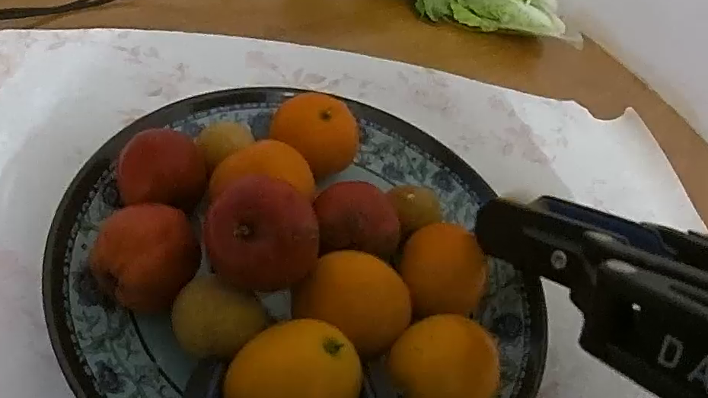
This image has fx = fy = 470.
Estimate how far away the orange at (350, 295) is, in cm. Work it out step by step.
Actual span ≈ 3.1 cm
Edge pixels: (311, 273), (406, 327)
Apparent span = sqrt((406 - 311)^2 + (327 - 273)^2) = 109 px
Depth = focal length * actual span / apparent span = 470 * 3.1 / 109 = 13.4 cm
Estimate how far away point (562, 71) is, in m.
0.365
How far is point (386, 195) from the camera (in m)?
0.158
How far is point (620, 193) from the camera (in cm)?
24.7
